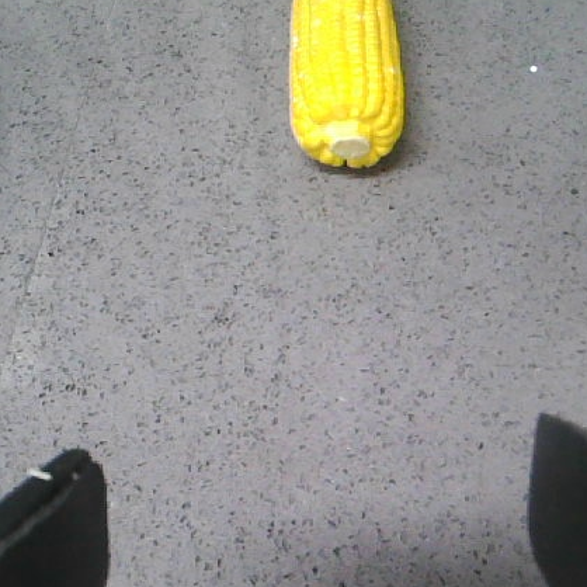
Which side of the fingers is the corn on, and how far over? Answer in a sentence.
My estimate is 12 mm to the right.
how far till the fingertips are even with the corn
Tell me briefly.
Approx. 224 mm.
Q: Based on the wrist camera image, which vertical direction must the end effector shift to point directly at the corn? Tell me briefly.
In the picture, up.
